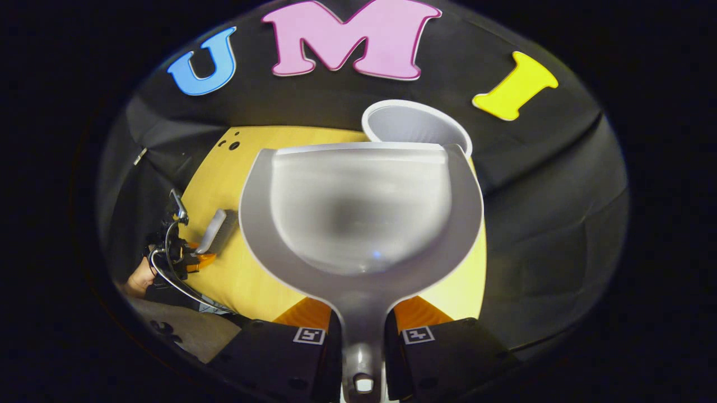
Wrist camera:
### how far away is the white ribbed garbage bin at pixel 411,123 from the camera in this shot
A rough figure will do.
39 centimeters.

### Which sits in front relative to the camera, the grey dustpan at pixel 358,212 or point 486,115?
The grey dustpan at pixel 358,212.

### Which is closer to the camera if you compare point 404,125 and point 373,249?
Point 373,249.

### Relative to point 351,324, how far back does point 472,309 sit? A rough figure will do.
27 centimeters.

### What is the distance between the camera and point 381,273? A rough figure will do.
14 centimeters.

